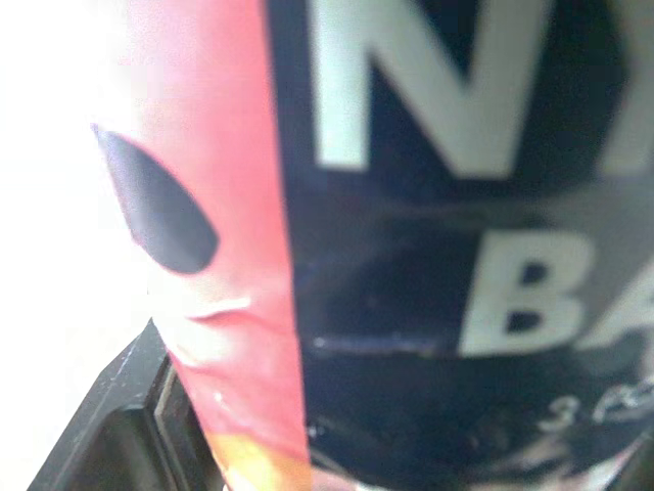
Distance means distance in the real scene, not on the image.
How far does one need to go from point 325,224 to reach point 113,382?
42mm

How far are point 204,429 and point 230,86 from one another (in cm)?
5.5

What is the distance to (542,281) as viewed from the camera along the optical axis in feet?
0.211

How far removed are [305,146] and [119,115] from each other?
0.098 feet

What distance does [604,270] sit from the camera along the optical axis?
64 millimetres

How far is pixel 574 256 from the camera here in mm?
63

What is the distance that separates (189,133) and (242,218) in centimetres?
1.5

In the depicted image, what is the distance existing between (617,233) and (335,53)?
51 millimetres

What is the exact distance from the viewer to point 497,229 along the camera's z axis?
2.38 inches

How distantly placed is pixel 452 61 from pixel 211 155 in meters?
0.037

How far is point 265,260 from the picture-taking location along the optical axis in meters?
0.065

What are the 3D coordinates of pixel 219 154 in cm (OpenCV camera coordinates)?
(-1.6, -1.4, 6.0)

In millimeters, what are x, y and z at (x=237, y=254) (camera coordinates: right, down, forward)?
(-15, 1, 65)

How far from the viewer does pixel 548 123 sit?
54 mm

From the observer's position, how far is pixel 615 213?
0.197ft

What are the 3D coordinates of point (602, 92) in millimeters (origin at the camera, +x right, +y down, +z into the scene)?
(37, -21, 52)

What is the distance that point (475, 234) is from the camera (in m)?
0.061

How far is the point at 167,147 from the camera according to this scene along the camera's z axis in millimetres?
61
